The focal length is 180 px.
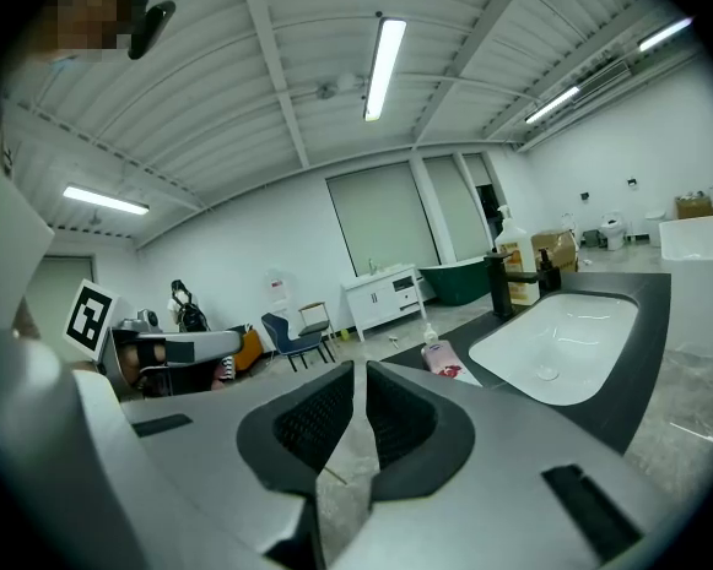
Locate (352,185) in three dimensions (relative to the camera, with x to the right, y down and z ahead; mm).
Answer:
(-68, -1715, 2945)

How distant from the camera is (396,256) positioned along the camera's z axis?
307.7 cm

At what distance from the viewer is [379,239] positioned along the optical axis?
9.946 ft

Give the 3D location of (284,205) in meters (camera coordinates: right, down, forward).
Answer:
(-1.179, -1.282, 2.739)

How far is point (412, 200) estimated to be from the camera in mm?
3071

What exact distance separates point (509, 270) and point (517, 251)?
60 mm

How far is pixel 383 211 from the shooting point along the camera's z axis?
3.022m

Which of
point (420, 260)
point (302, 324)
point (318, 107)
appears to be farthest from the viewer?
point (420, 260)

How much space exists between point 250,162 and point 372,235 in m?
2.215

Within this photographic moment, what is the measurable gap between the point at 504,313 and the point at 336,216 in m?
2.791

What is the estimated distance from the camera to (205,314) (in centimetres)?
271.5

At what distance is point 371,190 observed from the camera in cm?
298.4

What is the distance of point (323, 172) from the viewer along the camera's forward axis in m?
2.771

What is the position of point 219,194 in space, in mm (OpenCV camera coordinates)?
(-2279, -1468, 2451)

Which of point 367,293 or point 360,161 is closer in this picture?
point 367,293

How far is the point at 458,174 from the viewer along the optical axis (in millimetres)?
3087

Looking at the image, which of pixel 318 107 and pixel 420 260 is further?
pixel 420 260

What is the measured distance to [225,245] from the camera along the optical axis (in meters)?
2.682

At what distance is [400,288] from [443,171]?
2605 millimetres

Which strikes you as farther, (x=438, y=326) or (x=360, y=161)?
(x=360, y=161)

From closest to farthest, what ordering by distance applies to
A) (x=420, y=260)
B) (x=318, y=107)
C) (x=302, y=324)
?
(x=318, y=107) < (x=302, y=324) < (x=420, y=260)

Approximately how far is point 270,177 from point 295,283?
5.732 feet

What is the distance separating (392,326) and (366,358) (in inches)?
30.55
